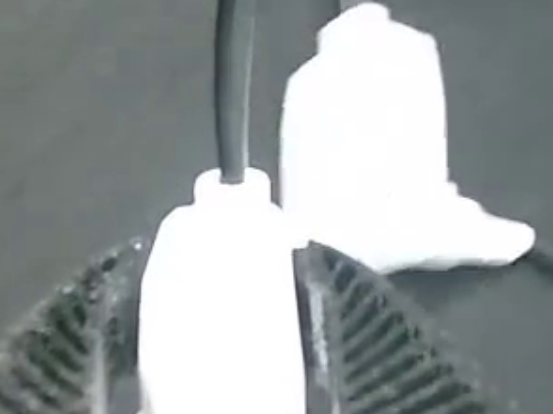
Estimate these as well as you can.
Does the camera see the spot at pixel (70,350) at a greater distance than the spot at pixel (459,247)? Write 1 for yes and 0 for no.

0

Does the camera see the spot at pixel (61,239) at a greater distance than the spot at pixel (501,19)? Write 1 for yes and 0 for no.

0

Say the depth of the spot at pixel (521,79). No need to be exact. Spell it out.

two hundred thirty-one millimetres

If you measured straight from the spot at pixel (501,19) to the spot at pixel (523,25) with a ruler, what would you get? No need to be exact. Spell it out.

seven millimetres

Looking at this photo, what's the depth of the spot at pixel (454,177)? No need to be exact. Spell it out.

two hundred fifteen millimetres

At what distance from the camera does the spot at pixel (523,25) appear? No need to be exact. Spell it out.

two hundred thirty-eight millimetres

